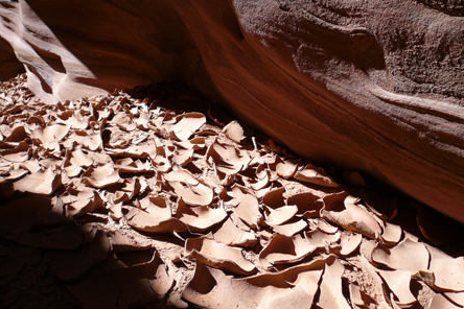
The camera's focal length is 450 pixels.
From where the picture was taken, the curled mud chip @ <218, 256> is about 77.5 centimeters away.
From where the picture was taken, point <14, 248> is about 75.2 centimeters away.
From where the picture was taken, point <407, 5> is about 76.8 centimeters away.
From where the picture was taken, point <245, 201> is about 92.0 centimeters away.
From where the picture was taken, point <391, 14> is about 77.9 centimeters away.
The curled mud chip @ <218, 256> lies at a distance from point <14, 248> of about 34.3 centimeters.
